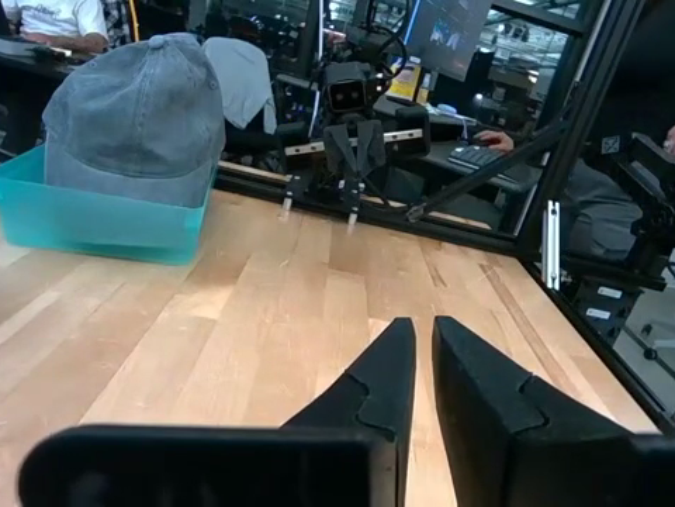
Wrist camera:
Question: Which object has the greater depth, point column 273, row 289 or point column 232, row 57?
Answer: Point column 232, row 57.

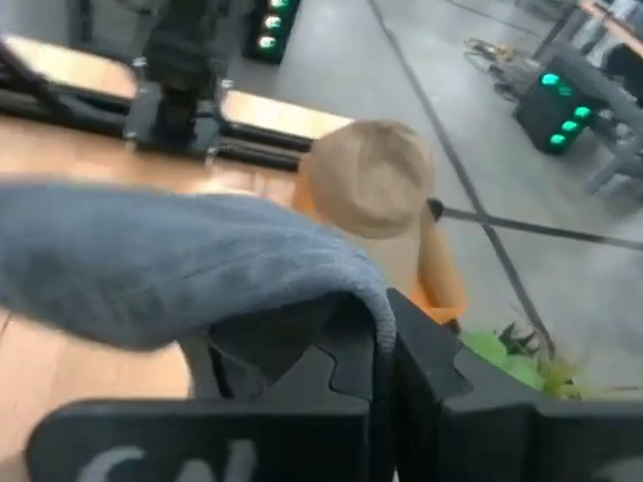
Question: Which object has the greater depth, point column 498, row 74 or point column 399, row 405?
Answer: Point column 498, row 74.

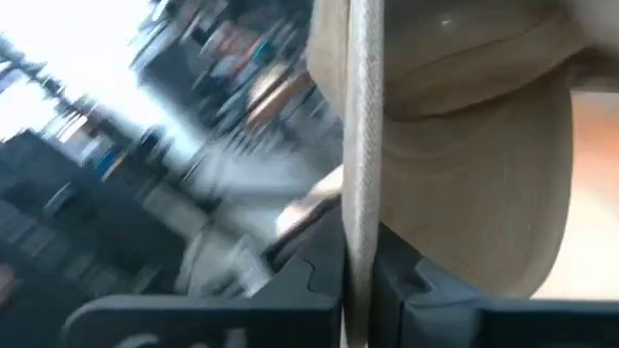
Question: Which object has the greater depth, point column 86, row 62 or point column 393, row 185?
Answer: Point column 86, row 62.

